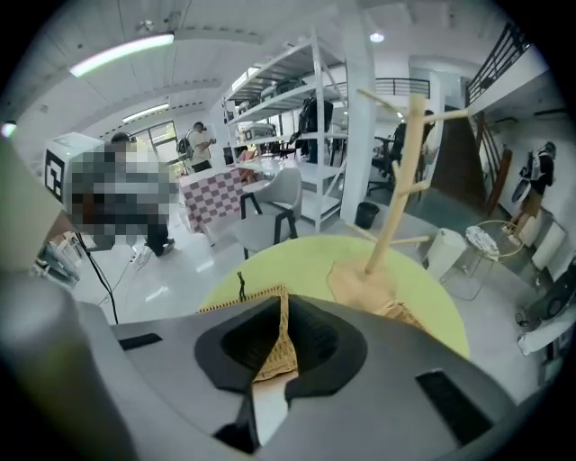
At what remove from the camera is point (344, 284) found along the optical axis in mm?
272

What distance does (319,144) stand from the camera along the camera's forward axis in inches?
41.29

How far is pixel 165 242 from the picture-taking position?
1499mm

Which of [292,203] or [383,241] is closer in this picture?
[383,241]

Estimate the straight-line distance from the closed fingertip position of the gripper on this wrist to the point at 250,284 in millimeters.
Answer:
230

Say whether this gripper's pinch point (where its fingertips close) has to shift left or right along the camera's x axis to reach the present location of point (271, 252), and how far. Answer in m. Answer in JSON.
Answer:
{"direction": "left", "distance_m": 0.037}

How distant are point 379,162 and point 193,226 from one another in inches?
86.98

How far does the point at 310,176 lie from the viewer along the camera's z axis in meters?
1.348

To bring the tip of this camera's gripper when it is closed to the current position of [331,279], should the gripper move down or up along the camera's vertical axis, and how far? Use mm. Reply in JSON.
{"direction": "down", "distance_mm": 67}

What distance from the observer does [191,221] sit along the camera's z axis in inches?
46.93

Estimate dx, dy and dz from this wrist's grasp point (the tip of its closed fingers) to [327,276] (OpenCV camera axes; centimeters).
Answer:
(10.5, 6.6, 20.3)

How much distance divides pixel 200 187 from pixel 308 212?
4.115ft

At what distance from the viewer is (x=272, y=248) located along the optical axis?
0.399 meters

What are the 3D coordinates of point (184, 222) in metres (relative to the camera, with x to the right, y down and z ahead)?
(-1.790, -0.081, 2.075)

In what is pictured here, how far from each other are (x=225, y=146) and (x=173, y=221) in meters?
3.758

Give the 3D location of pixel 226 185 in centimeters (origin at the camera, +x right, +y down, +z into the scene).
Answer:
(-63.8, -44.1, 134.3)

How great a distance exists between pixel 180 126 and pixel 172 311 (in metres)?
5.387

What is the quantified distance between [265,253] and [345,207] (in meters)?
1.540

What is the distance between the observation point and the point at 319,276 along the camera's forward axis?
31.3 cm

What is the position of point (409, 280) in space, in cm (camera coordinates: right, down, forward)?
(31.2, 13.5, 26.3)

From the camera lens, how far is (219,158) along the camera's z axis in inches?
178.69

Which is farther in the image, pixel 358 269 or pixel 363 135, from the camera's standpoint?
pixel 363 135

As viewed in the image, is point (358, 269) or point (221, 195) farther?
point (221, 195)

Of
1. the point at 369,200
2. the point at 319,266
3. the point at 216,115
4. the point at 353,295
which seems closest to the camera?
the point at 353,295

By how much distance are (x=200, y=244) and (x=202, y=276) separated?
1.799ft

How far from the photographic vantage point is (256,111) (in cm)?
139.7

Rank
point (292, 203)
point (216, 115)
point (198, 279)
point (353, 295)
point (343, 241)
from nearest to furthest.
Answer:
point (353, 295) → point (343, 241) → point (292, 203) → point (198, 279) → point (216, 115)
